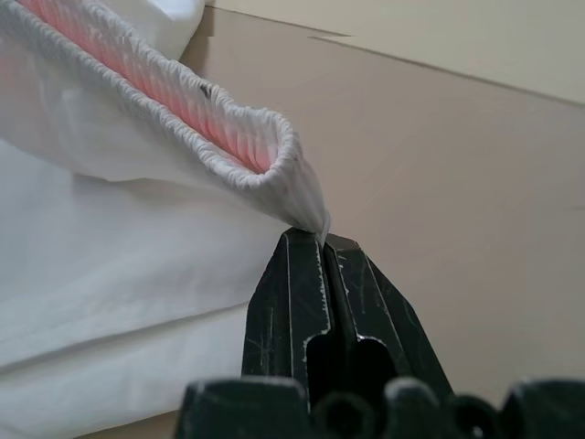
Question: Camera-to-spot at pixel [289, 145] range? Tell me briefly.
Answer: The spot at pixel [289, 145] sits about 2.7 inches away.

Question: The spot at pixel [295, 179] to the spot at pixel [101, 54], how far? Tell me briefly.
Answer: approx 2.3 inches

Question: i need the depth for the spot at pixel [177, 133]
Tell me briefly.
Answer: That's 3.0 inches.

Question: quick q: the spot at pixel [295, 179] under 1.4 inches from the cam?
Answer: No.

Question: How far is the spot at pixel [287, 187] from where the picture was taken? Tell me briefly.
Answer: Somewhere near 2.8 inches.

